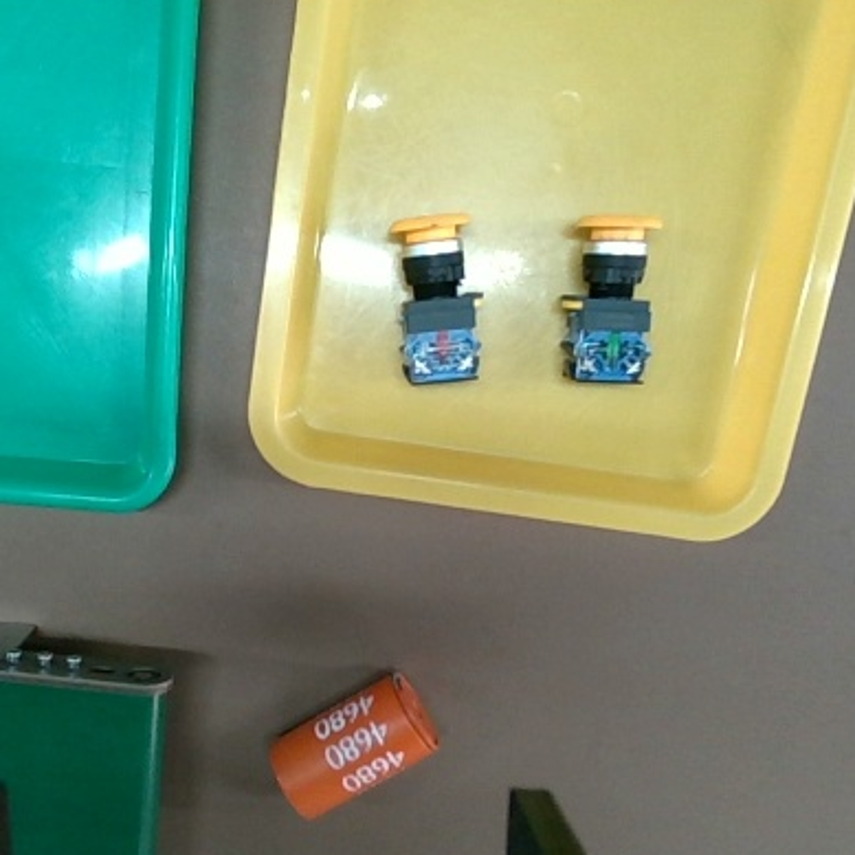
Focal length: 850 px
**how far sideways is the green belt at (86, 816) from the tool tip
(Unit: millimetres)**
left by 101 millimetres

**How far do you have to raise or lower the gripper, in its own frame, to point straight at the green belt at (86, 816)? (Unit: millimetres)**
down by 121 millimetres

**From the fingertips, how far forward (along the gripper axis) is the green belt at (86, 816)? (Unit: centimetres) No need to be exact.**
23 centimetres

